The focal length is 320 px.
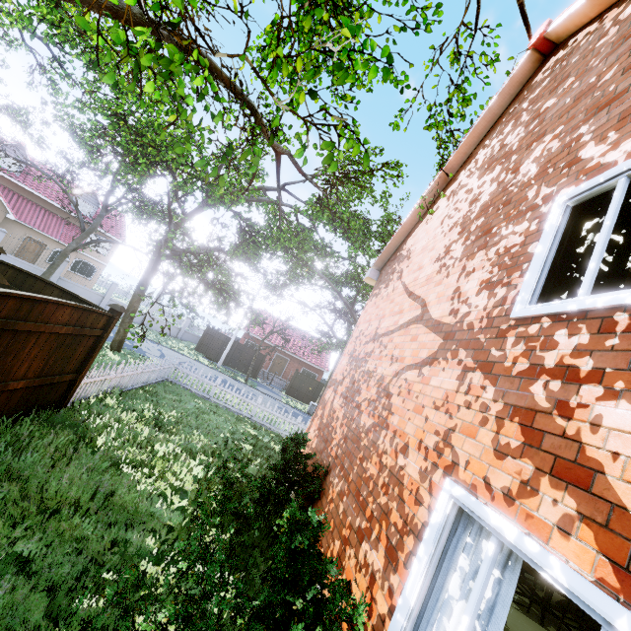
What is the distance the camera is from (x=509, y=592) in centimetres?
204

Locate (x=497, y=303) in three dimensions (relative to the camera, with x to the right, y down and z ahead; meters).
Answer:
(1.95, -0.13, 3.39)

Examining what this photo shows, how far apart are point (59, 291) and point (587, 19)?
10.4 metres

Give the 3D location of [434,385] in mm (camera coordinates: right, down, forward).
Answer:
(1427, 835, 3789)

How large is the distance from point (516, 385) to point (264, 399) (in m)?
21.0

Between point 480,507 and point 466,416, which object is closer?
point 480,507

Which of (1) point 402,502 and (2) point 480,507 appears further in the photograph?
(1) point 402,502

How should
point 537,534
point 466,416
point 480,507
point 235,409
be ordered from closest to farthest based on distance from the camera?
1. point 537,534
2. point 480,507
3. point 466,416
4. point 235,409

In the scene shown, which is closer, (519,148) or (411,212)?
(519,148)

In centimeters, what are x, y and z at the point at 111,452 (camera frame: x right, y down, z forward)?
(-375, 251, 581)

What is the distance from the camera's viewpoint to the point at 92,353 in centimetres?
678

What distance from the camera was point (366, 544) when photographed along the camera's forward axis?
3525 millimetres

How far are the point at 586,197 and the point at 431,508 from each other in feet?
10.6

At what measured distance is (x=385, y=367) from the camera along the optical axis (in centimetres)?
559

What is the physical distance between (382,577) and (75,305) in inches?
240

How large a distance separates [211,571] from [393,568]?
186cm

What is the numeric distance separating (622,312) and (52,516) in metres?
6.03

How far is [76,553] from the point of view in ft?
11.5

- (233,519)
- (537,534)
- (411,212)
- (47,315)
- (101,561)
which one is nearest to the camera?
(537,534)

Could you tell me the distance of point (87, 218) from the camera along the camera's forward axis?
31688 millimetres

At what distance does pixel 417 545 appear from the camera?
2.79m

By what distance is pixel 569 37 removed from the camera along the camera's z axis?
194 inches

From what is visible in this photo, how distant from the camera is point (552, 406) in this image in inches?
87.1
